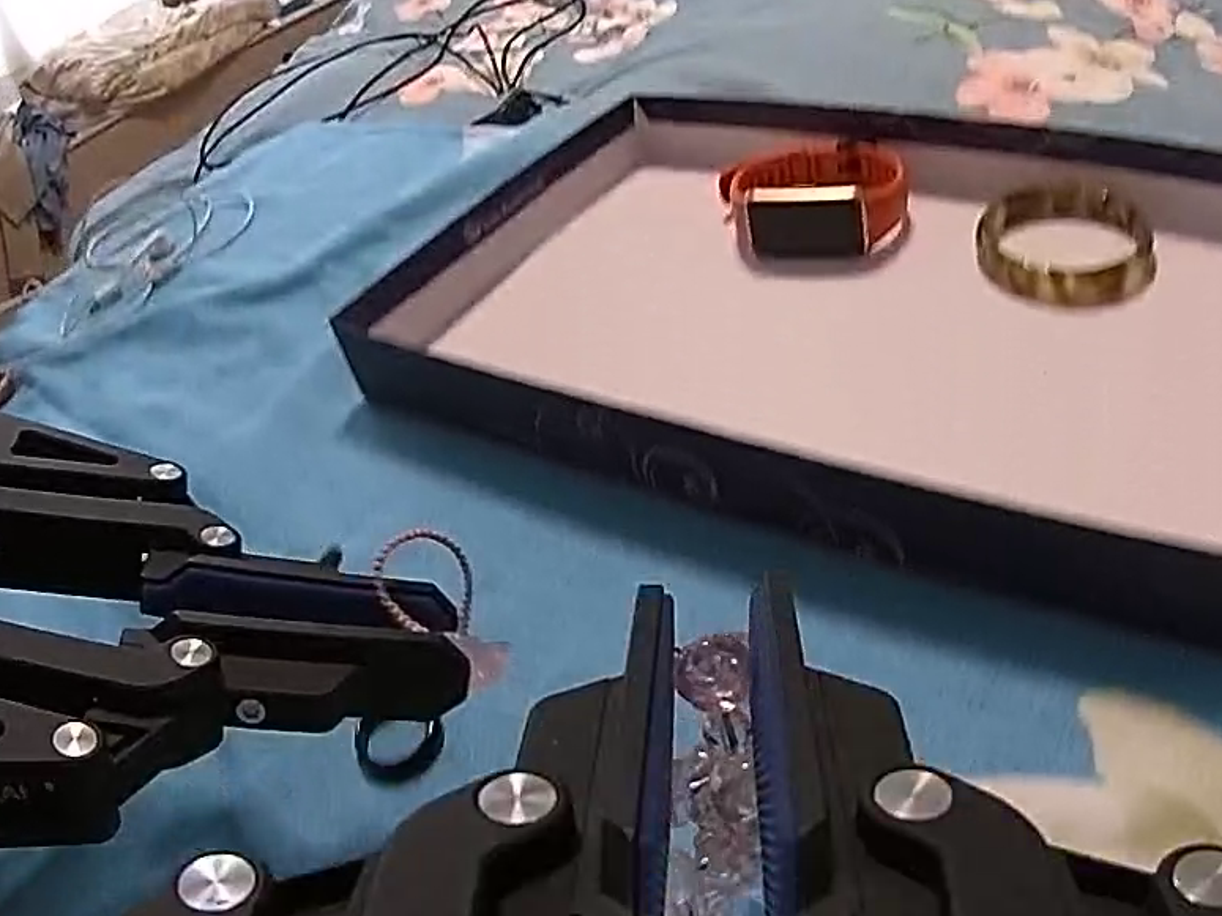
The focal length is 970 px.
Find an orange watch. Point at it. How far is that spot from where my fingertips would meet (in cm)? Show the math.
Where the fingertips would meet: pixel (711, 644), depth ≈ 12.9 cm
Orange watch: pixel (817, 199), depth ≈ 32.5 cm
Forward = object depth - fingertip depth = 32.5 - 12.9 = 19.6 cm
Right of the fingertips ≈ 3.8 cm
Down from the fingertips ≈ -9.7 cm
Total distance = √(forward² + right² + down²) = √(19.6² + 3.8² + (-9.7)²) = 22.2 cm
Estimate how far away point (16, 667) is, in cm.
11.6
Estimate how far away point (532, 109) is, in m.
0.770
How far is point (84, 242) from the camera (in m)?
0.963
